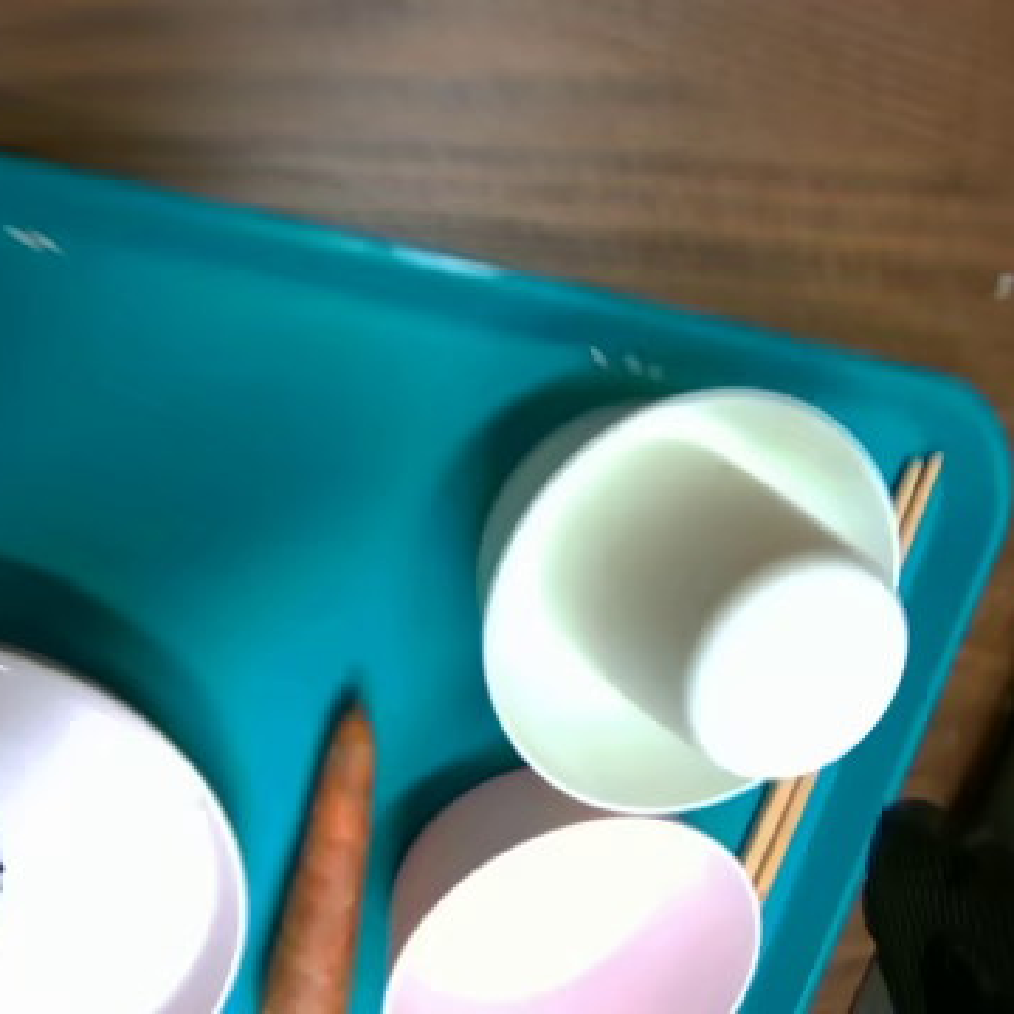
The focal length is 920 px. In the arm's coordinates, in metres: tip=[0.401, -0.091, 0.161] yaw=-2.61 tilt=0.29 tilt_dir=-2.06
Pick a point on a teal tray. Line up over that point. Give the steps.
Teal tray: pixel (97, 421)
Going straight down, the gripper lands at: (281, 454)
Offset right in the image ≈ -0.046 m
Offset up in the image ≈ 0.012 m
Image right, in the arm's axes = (cos(yaw), sin(yaw)) = (cos(-2.61), sin(-2.61)) = (-0.862, -0.507)
Image up, in the arm's axes = (-sin(yaw), cos(yaw)) = (0.507, -0.862)
Move = offset right × image right + offset up × image up = -0.046 × (-0.862, -0.507) + 0.012 × (0.507, -0.862) = (0.046, 0.013) m
Target = tip + move = (0.401, -0.091) + (0.046, 0.013) = (0.447, -0.078) m
Distance to move = √(0.046² + 0.013²) = 0.048 m
Lined up already (within 0.02 m)? 0.048 ≥ 0.02, so no
